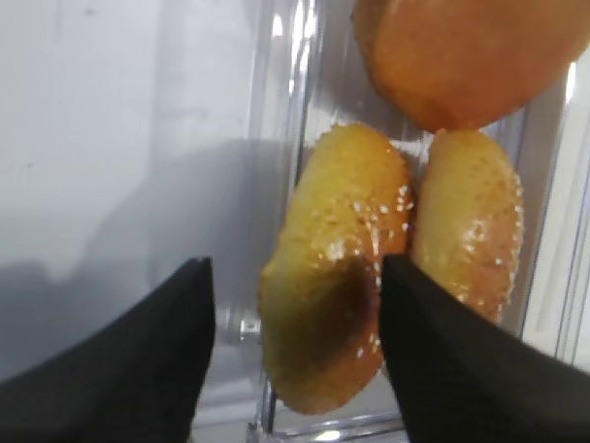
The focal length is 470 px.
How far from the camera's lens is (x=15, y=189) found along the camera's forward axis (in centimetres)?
15.3

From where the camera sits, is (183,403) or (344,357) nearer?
(183,403)

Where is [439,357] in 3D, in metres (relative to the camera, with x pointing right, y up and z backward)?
(0.024, -0.023, -0.083)

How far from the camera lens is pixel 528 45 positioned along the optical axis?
0.169 metres

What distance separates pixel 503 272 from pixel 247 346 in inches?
4.04

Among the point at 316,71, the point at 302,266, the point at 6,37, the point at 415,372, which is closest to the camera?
the point at 415,372

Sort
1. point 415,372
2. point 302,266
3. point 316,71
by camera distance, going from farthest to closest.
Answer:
point 316,71, point 302,266, point 415,372

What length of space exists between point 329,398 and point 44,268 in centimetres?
10.3

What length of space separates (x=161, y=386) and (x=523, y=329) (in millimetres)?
231

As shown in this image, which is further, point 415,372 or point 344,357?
point 344,357

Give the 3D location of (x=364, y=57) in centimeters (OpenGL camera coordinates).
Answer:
(2.4, 5.7, -16.4)

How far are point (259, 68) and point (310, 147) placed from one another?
36 mm

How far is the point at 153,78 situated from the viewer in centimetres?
16.2

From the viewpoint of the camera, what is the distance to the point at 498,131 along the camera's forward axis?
22.5 cm

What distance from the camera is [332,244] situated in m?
0.120

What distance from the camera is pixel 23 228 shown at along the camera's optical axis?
0.512ft

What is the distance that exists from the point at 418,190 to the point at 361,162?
1.07 inches

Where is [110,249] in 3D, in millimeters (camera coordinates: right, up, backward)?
(-65, -10, -168)

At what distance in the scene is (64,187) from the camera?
15.8cm

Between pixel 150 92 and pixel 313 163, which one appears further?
pixel 150 92

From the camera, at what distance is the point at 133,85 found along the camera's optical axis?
0.524 ft

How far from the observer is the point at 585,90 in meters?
0.243

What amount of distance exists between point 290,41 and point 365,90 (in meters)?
0.037
